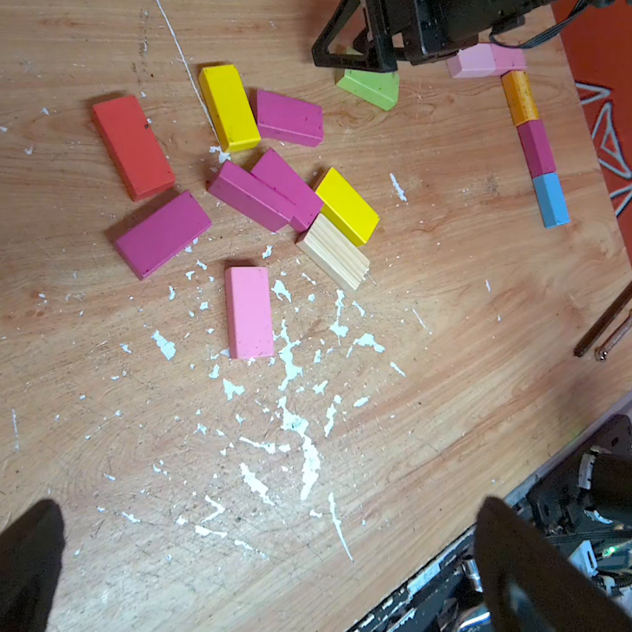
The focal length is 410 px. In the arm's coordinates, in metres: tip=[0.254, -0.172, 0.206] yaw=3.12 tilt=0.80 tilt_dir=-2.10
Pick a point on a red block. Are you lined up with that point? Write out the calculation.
Red block: pixel (133, 147)
Where the gripper would land, going straight down: (137, 431)
Offset right in the picture ≈ -0.016 m
Offset up in the picture ≈ 0.169 m
Picture right, in the arm's axes = (cos(yaw), sin(yaw)) = (cos(3.12), sin(3.12)) = (-1.000, 0.022)
Picture up, in the arm's axes = (-sin(yaw), cos(yaw)) = (-0.022, -1.000)
Move = offset right * picture right + offset up * picture up = -0.016 * (-1.000, 0.022) + 0.169 * (-0.022, -1.000) = (0.012, -0.169) m
New position = tip + move = (0.254, -0.172) + (0.012, -0.169) = (0.266, -0.341) m
Length of the move = sqrt(0.012^2 + (-0.169)^2) = 0.169 m
Lined up (within 0.02 m)? 0.169 >= 0.02, so no
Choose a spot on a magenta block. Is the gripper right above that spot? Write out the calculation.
Magenta block: pixel (166, 233)
Where the gripper would land, going straight down: (137, 431)
Offset right in the picture ≈ 0.008 m
Offset up in the picture ≈ 0.117 m
Picture right, in the arm's axes = (cos(yaw), sin(yaw)) = (cos(3.12), sin(3.12)) = (-1.000, 0.022)
Picture up, in the arm's axes = (-sin(yaw), cos(yaw)) = (-0.022, -1.000)
Move = offset right * picture right + offset up * picture up = 0.008 * (-1.000, 0.022) + 0.117 * (-0.022, -1.000) = (-0.011, -0.117) m
New position = tip + move = (0.254, -0.172) + (-0.011, -0.117) = (0.243, -0.289) m
Length of the move = sqrt((-0.011)^2 + (-0.117)^2) = 0.118 m
Lined up (within 0.02 m)? 0.118 >= 0.02, so no
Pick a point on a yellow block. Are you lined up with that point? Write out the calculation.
Yellow block: pixel (223, 90)
Where the gripper would land, going straight down: (137, 431)
Offset right in the picture ≈ 0.044 m
Offset up in the picture ≈ 0.225 m
Picture right, in the arm's axes = (cos(yaw), sin(yaw)) = (cos(3.12), sin(3.12)) = (-1.000, 0.022)
Picture up, in the arm's axes = (-sin(yaw), cos(yaw)) = (-0.022, -1.000)
Move = offset right * picture right + offset up * picture up = 0.044 * (-1.000, 0.022) + 0.225 * (-0.022, -1.000) = (-0.049, -0.224) m
New position = tip + move = (0.254, -0.172) + (-0.049, -0.224) = (0.205, -0.396) m
Length of the move = sqrt((-0.049)^2 + (-0.224)^2) = 0.229 m
Lined up (within 0.02 m)? 0.229 >= 0.02, so no
